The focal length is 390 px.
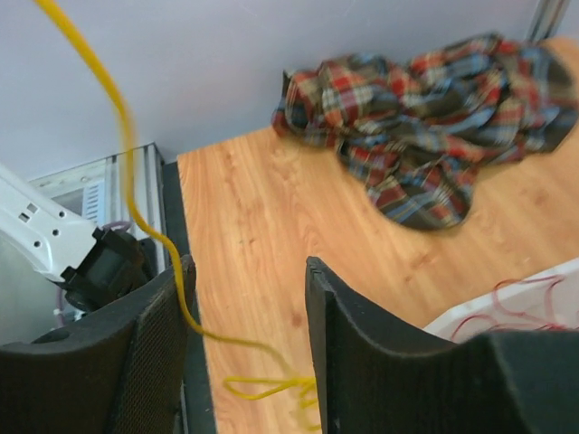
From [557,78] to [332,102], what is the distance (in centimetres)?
33.2

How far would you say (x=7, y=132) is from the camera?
598 mm

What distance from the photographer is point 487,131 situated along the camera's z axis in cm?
52.4

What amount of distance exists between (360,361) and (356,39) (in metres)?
0.662

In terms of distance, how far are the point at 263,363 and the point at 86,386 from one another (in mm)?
411

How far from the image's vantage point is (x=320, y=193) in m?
0.573

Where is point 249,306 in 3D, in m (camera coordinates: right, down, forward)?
(-0.051, 0.112, 0.484)

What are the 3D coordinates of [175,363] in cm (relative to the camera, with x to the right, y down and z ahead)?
(-3.3, 4.3, 11.1)

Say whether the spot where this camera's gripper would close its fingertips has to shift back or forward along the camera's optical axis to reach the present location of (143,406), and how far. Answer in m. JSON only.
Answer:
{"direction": "back", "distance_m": 0.067}

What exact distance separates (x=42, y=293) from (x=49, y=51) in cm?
34.3

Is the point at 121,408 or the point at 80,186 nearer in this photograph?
the point at 121,408

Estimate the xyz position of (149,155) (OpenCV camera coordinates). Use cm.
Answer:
(-24.7, -10.8, 67.2)

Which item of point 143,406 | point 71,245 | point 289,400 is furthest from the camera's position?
point 289,400

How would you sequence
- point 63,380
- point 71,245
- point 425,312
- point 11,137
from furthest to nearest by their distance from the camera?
1. point 11,137
2. point 425,312
3. point 71,245
4. point 63,380

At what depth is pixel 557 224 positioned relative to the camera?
0.494 meters

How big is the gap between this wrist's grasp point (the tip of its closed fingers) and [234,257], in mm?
387

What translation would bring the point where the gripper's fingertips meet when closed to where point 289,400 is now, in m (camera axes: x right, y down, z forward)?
(0.014, 0.178, 0.267)

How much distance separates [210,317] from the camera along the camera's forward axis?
482mm

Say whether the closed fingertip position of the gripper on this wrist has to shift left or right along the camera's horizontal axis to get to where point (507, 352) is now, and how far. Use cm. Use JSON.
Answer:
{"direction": "right", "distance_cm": 3.3}

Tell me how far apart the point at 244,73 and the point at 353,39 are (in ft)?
0.610

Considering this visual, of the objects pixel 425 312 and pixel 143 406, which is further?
pixel 425 312

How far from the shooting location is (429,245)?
500 millimetres

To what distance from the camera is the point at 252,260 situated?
52.3 cm

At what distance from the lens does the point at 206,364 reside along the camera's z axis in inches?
17.86

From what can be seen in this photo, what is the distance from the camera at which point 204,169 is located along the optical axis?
634mm

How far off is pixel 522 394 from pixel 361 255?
0.480m
